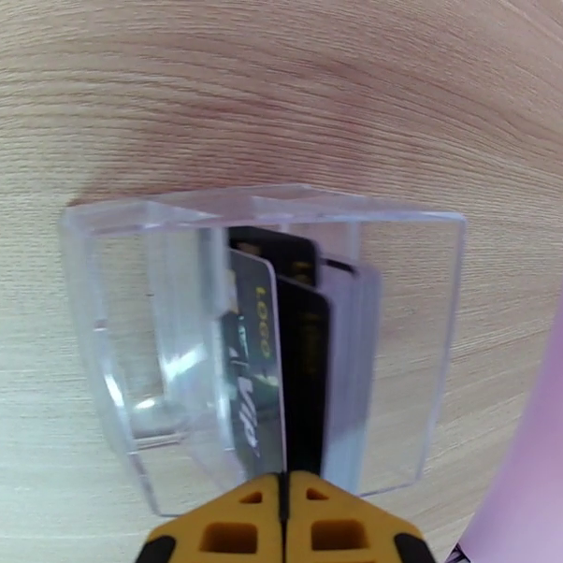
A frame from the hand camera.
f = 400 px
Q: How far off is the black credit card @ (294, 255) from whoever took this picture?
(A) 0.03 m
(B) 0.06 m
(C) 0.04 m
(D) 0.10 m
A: D
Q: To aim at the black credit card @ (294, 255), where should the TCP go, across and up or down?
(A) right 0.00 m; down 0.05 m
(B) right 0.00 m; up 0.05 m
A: B
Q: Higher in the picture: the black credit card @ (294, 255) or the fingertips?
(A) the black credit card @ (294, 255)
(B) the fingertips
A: A
